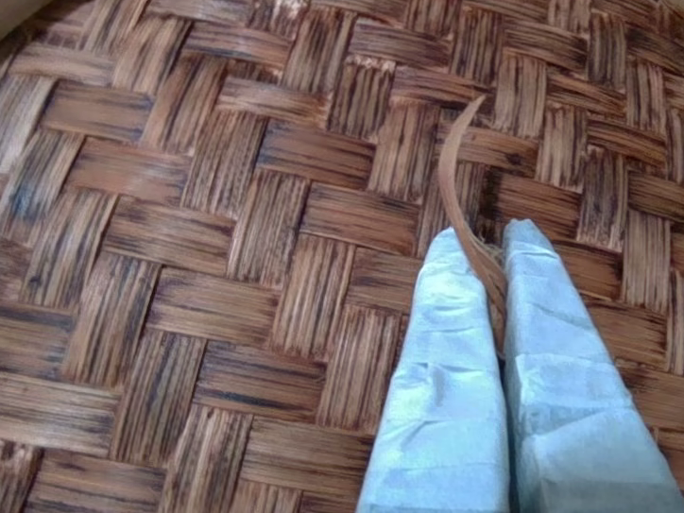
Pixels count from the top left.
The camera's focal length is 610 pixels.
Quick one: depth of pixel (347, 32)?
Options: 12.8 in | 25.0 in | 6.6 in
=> 6.6 in
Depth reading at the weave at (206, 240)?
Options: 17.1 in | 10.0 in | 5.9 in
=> 5.9 in
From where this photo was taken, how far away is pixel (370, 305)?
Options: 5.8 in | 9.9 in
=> 5.8 in
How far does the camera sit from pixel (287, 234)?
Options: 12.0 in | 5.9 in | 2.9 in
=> 5.9 in
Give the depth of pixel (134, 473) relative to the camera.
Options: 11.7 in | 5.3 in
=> 5.3 in
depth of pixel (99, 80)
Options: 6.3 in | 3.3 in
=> 6.3 in
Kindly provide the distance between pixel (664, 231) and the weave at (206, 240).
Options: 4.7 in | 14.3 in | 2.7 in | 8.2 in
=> 4.7 in
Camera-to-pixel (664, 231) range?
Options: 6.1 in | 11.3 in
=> 6.1 in
